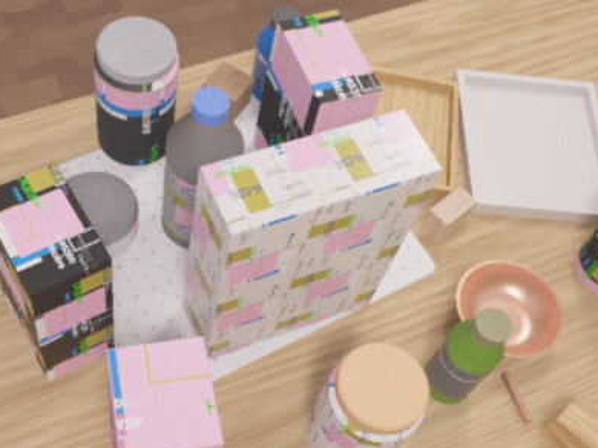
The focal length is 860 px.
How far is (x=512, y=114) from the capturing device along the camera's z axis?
3.207 feet

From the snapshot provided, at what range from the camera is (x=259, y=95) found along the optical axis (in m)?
0.92

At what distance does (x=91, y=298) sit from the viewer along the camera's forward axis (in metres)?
0.65

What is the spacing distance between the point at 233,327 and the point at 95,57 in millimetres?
276

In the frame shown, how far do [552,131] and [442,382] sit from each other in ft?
1.18

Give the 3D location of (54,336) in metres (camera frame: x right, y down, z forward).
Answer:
(-0.194, 0.090, 0.663)

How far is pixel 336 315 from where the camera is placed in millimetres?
808

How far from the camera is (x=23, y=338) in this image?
0.74 meters

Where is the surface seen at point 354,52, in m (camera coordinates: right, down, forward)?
(0.047, -0.147, 0.747)

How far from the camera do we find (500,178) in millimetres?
926

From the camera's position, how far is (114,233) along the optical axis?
0.77 metres

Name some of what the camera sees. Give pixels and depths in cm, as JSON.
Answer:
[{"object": "jar", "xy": [135, 89], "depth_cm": 75.5}, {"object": "box", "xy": [163, 428], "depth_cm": 53.5}]

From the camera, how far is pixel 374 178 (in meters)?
0.62
